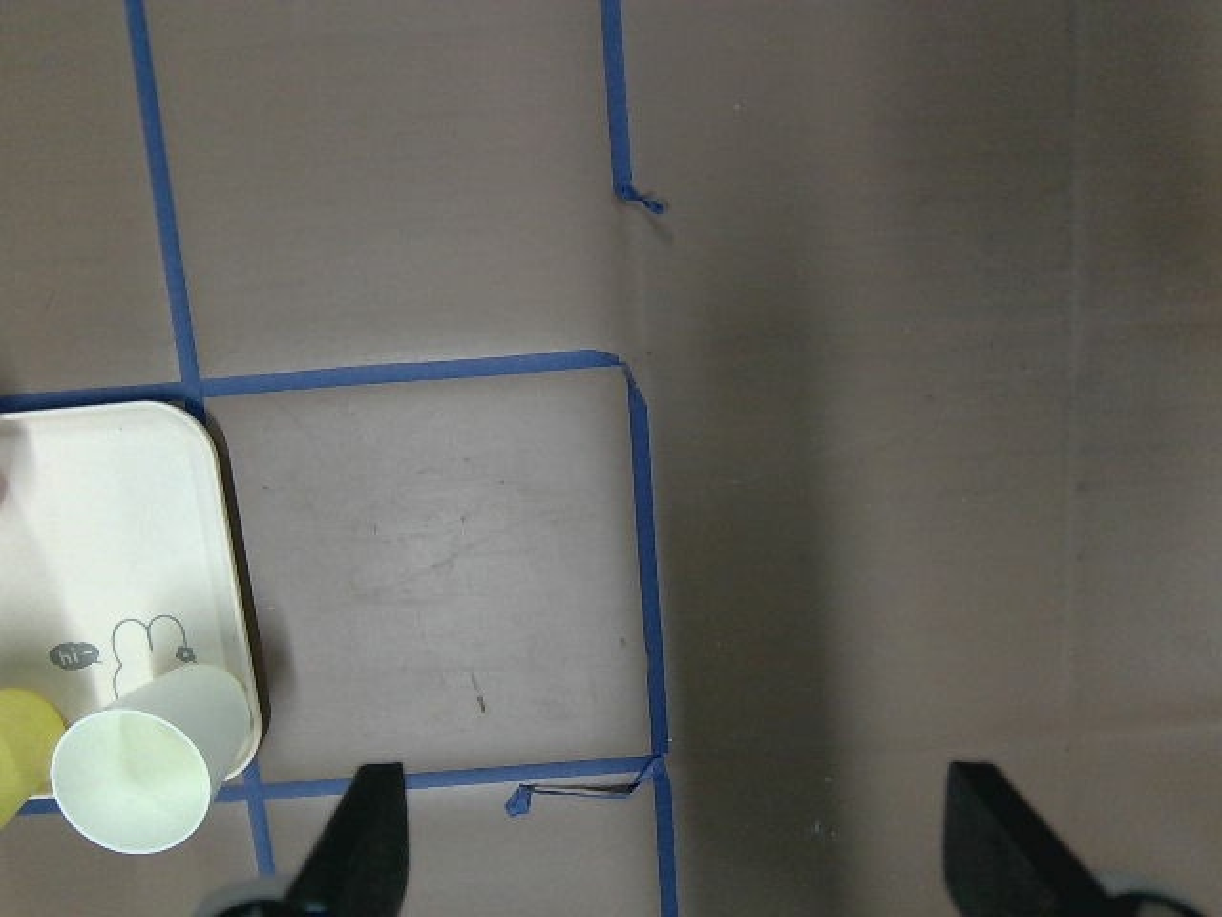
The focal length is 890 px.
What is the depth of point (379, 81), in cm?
45.3
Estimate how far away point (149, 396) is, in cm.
47.9
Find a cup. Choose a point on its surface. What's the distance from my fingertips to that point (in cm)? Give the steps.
Where the fingertips would meet: at (684, 779), depth ≈ 16.0 cm
Cup: at (142, 765), depth ≈ 48.4 cm
Ahead = object depth - fingertip depth = 48.4 - 16.0 = 32.4 cm
Right of the fingertips ≈ -27.2 cm
Down from the fingertips ≈ 10.9 cm
Distance = √(ahead² + right² + down²) = √(32.4² + (-27.2)² + 10.9²) = 43.7 cm
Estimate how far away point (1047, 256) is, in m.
0.472
